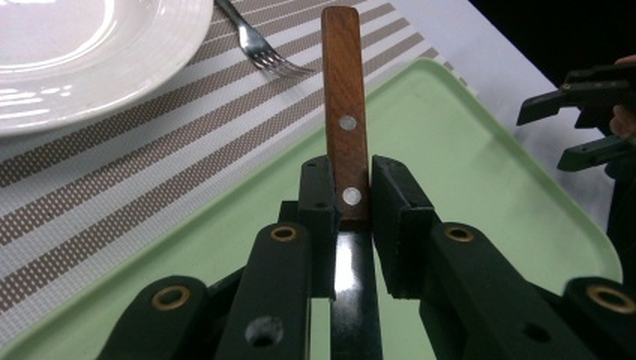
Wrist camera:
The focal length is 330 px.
Measured from the camera, is the handle seen at x=341, y=96 farther than point x=425, y=57?
a) Yes
b) No
=> b
Tell me whether point x=95, y=36 is closer to the camera than point x=101, y=275.
a) No
b) Yes
=> a
How far is the plate seen at x=75, y=51 to the handle seen at x=341, y=96?
a) 9.9 centimetres
b) 4.2 centimetres
c) 6.4 centimetres
d) 15.2 centimetres
=> d
depth of the plate seen at x=75, y=51
a) 8.9 centimetres
b) 2.5 centimetres
c) 4.7 centimetres
d) 16.8 centimetres
=> d
